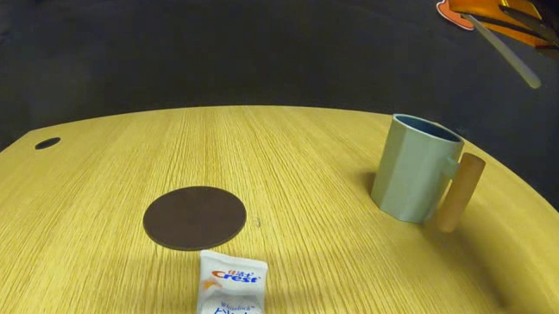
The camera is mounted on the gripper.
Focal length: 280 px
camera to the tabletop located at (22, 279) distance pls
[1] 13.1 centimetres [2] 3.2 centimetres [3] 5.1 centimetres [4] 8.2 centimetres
1
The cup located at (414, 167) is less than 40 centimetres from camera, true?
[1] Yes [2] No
1
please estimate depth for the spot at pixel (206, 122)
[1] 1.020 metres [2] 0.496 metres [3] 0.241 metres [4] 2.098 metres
2
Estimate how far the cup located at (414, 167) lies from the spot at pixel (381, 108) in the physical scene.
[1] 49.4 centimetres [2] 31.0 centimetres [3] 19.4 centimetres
1
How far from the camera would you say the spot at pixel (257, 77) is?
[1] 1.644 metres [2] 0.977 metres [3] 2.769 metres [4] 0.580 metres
4
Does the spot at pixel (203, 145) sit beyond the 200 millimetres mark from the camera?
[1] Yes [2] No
1
